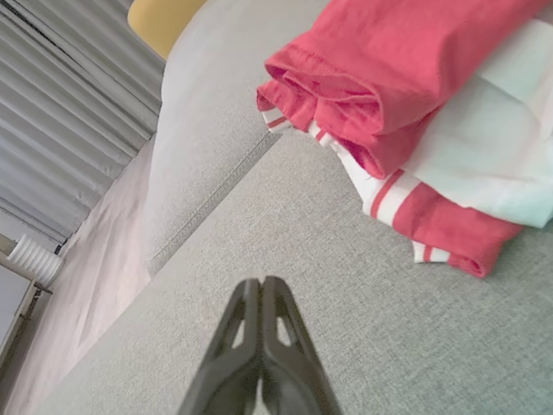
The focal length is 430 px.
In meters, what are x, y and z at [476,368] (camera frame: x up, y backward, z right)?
(-0.054, -0.142, 0.067)

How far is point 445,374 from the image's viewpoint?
14.7 centimetres

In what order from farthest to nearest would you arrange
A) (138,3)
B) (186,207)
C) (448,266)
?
(138,3)
(186,207)
(448,266)

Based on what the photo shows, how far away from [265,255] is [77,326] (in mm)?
2011

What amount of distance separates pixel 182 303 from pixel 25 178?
13.034 feet

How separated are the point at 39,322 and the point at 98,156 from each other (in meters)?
1.557

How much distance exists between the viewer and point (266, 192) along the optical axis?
1.114ft

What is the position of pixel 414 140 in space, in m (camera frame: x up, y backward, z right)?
(0.027, -0.183, 0.056)

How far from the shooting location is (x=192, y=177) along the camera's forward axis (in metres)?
0.639

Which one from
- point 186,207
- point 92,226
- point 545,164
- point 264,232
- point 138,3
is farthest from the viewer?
point 92,226

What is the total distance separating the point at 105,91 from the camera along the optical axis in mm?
3535

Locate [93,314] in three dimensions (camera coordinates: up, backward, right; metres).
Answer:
(-0.490, -1.911, -0.841)

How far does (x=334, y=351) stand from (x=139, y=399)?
0.165m

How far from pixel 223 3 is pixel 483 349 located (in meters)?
1.860

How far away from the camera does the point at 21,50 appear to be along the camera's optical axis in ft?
10.823

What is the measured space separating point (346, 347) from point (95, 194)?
13.222 feet

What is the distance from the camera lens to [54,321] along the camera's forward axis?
2.409 metres

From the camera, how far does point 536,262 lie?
5.95 inches

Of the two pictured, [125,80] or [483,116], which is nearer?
[483,116]

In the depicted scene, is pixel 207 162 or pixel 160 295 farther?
pixel 207 162

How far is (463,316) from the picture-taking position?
0.156m

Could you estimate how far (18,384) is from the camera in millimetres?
2156
